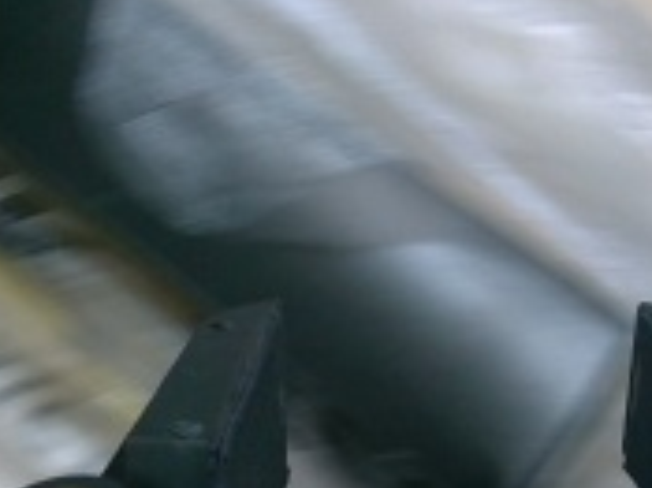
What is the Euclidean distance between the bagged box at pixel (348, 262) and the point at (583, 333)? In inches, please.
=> They're about 2.1 in apart.
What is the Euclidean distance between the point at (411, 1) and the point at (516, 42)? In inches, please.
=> They're about 1.3 in apart.
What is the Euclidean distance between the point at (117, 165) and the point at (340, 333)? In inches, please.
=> They're about 2.6 in apart.
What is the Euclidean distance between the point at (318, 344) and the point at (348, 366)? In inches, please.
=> They're about 0.3 in apart.
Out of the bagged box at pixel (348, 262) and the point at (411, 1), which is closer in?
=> The bagged box at pixel (348, 262) is the nearer one.
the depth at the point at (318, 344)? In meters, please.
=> That's 0.176 m.
